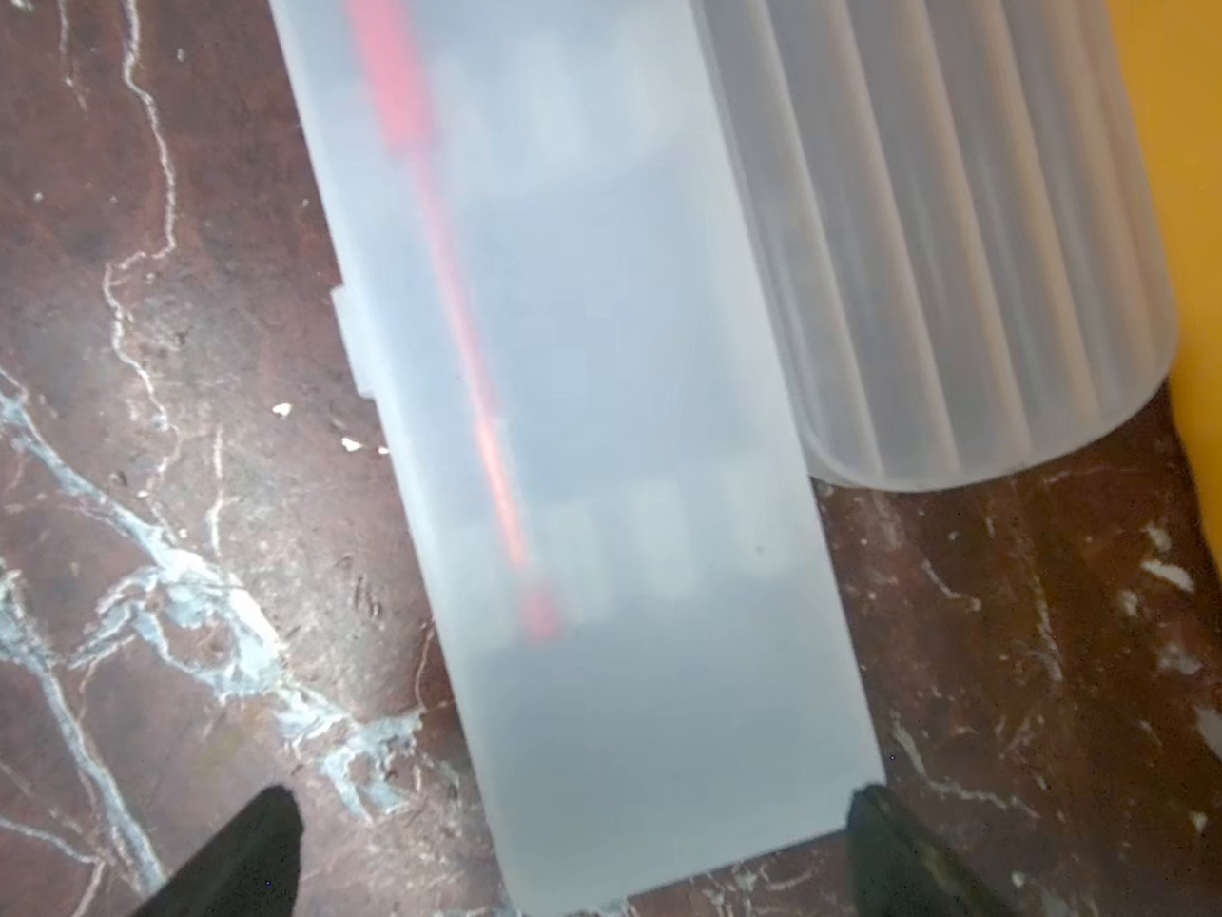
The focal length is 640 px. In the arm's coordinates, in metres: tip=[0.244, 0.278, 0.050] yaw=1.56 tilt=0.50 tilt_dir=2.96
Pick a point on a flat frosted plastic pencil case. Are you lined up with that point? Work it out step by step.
Flat frosted plastic pencil case: pixel (590, 387)
Where the gripper would land: (566, 773)
Offset right in the image ≈ 0.004 m
Offset up in the image ≈ 0.062 m
Image right, in the arm's axes = (cos(yaw), sin(yaw)) = (cos(1.56), sin(1.56)) = (0.011, 1.000)
Image up, in the arm's axes = (-sin(yaw), cos(yaw)) = (-1.000, 0.011)
Move = offset right · image right + offset up · image up = 0.004 · (0.011, 1.000) + 0.062 · (-1.000, 0.011) = (-0.062, 0.005) m
Target = tip + move = (0.244, 0.278) + (-0.062, 0.005) = (0.182, 0.283) m
Length of the move = √((-0.062)² + 0.005²) = 0.062 m
Lined up (within 0.02 m)? 0.062 ≥ 0.02, so no
